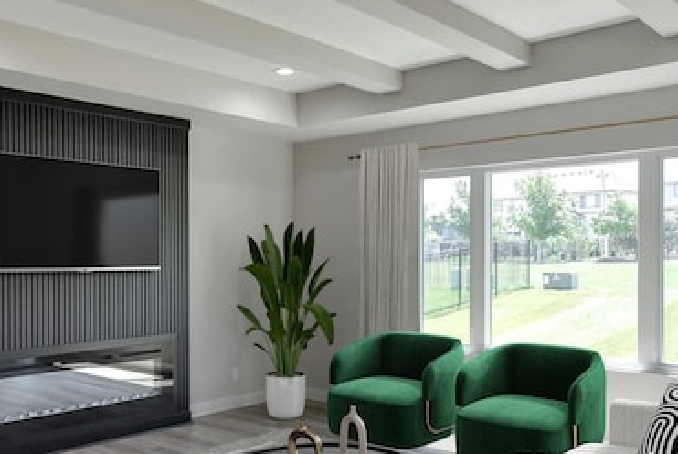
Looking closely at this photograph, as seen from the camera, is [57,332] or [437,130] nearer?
[57,332]

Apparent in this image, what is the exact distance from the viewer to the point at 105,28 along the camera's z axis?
12.7 ft

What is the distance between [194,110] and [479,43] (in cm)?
208

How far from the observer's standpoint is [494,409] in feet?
13.1

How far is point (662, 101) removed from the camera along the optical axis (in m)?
4.65

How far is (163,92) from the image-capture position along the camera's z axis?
471 centimetres

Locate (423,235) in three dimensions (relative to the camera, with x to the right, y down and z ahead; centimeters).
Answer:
(68, 7, 587)

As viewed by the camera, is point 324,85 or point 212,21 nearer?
point 212,21

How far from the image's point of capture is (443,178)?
227 inches

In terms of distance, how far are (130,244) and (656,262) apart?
356 centimetres

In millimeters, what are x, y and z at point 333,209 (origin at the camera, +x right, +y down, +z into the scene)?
(-59, -150, 6267)

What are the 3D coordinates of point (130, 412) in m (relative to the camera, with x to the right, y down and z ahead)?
(-1.53, 1.36, 4.94)

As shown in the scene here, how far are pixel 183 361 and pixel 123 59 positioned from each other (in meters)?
2.31

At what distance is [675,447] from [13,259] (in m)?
3.66

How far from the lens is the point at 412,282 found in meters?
5.64

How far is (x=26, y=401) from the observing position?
431cm

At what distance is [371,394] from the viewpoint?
4.43 meters

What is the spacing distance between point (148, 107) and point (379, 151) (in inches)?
76.5

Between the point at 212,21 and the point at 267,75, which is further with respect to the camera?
the point at 267,75

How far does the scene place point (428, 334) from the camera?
5.28 metres

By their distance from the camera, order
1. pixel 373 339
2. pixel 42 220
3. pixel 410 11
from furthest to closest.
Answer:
pixel 373 339 → pixel 42 220 → pixel 410 11

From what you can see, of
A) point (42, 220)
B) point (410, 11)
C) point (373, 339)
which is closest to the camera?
point (410, 11)

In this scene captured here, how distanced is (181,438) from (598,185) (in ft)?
11.1
